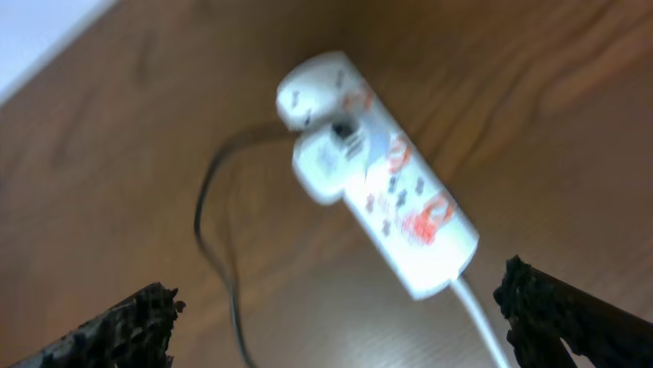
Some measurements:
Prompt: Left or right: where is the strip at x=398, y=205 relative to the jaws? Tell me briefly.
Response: In this image, the strip at x=398, y=205 sits on the gripper's right.

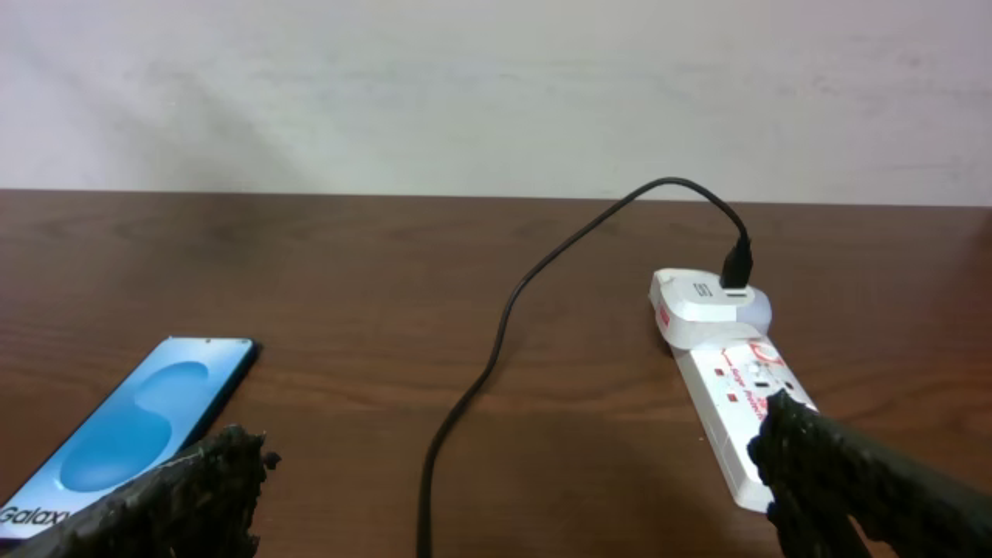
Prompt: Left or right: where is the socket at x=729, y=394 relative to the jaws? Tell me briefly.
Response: In this image, the socket at x=729, y=394 sits on the gripper's right.

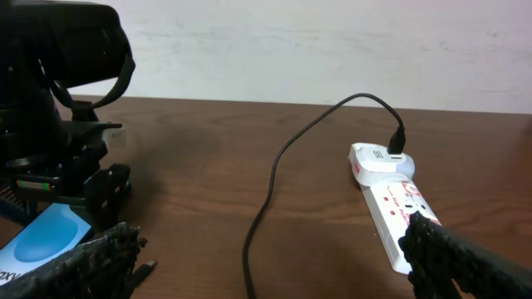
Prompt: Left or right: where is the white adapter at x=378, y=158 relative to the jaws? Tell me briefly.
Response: In this image, the white adapter at x=378, y=158 sits on the gripper's right.

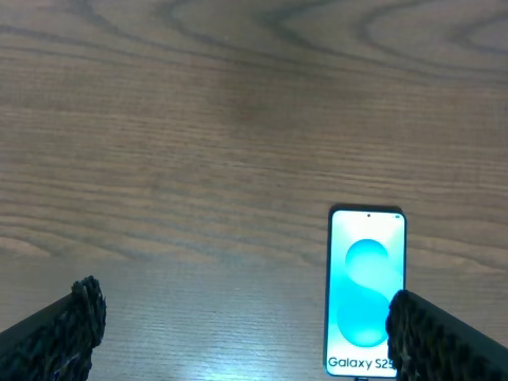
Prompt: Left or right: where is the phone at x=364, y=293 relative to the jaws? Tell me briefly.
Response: In this image, the phone at x=364, y=293 sits on the gripper's right.

